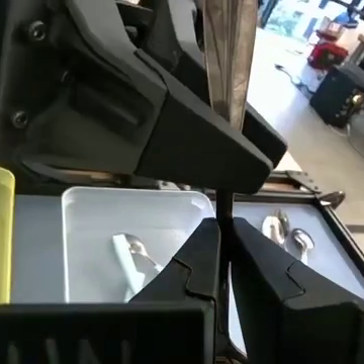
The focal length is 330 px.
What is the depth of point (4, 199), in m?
0.369
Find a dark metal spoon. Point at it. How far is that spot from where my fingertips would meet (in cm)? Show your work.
Where the fingertips would meet: pixel (231, 237), depth ≈ 10.9 cm
Dark metal spoon: pixel (228, 61), depth ≈ 9.3 cm
Ahead = object depth - fingertip depth = 9.3 - 10.9 = -1.6 cm
Right of the fingertips ≈ -0.2 cm
Down from the fingertips ≈ -5.3 cm
Total distance = √(ahead² + right² + down²) = √((-1.6)² + (-0.2)² + (-5.3)²) = 5.5 cm
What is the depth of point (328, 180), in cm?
260.9
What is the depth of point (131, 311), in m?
0.034
